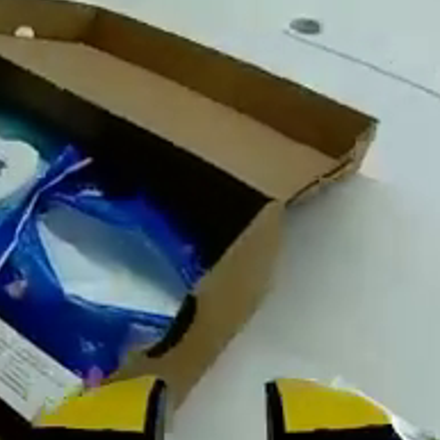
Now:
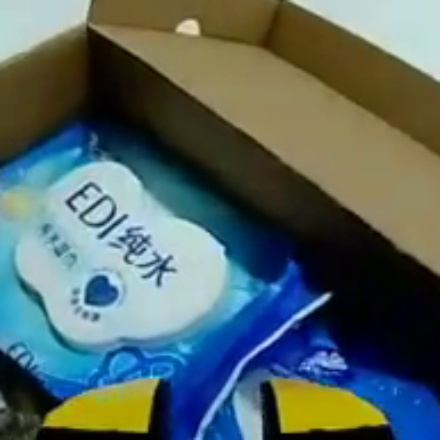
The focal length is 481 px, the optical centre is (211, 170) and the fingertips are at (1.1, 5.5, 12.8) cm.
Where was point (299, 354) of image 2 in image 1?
[72, 191]
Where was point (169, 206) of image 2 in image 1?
[8, 136]
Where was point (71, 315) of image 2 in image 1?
out of view
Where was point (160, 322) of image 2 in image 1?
out of view
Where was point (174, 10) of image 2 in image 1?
[14, 20]
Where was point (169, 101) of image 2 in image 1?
[14, 77]
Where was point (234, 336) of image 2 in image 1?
[34, 188]
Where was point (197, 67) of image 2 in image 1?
[33, 56]
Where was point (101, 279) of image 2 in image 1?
out of view
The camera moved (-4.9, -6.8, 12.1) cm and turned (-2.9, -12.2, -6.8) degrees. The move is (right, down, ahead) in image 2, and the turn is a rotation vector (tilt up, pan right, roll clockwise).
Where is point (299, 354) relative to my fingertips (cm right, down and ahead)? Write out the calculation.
Same point in image 1: (72, 191)
Lens distortion: large, but it mostly cancels out here
Corrected for the turn = (72, 191) rotated by (2.9, 12.2, 6.8) degrees = (178, 156)
Parallax in y = 156 - 354 = -198 px
Pixels from centre = 156 - 170 = -14 px
Depth = (focal length * move down - pixels from centre * move ahead) / parallax = (481 * (-6.8) - (-14) * 12.1) / (-198) = (-3270.8 - (-169.4)) / (-198) = -3101.4 / (-198) = 15.7 cm
Right of the camera ~ 3.1 cm
Down from the camera ~ 6.4 cm
From the fingertips = (right, down, depth) - fingertips = (3.1, 6.4, 15.7) - (1.1, 5.5, 12.8) = (2.0, 0.9, 2.9) cm
Is that point where the fingertips would close? no
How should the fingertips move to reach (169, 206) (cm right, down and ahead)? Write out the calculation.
Same point in image 1: (8, 136)
Lens distortion: large, but it mostly cancels out here
Corrected for the turn = (8, 136) rotated by (2.9, 12.2, 6.8) degrees = (126, 98)
Parallax in y = 98 - 206 = -108 px
Pixels from centre = 98 - 170 = -72 px
Depth = (focal length * move down - pixels from centre * move ahead) / parallax = (481 * (-6.8) - (-72) * 12.1) / (-108) = (-3270.8 - (-871.2)) / (-108) = -2399.6 / (-108) = 22.2 cm
Right of the camera = (x - centre x) * depth / focal length = (169 - 211) * 22.2 / 481 = -1.9 cm
Down from the camera = (y - centre y) * depth / focal length = (206 - 170) * 22.2 / 481 = 1.7 cm
From the fingertips = (right, down, depth) - fingertips = (-1.9, 1.7, 22.2) - (1.1, 5.5, 12.8) = (-3.0, -3.8, 9.4) cm
Is that point where the fingertips would close? no
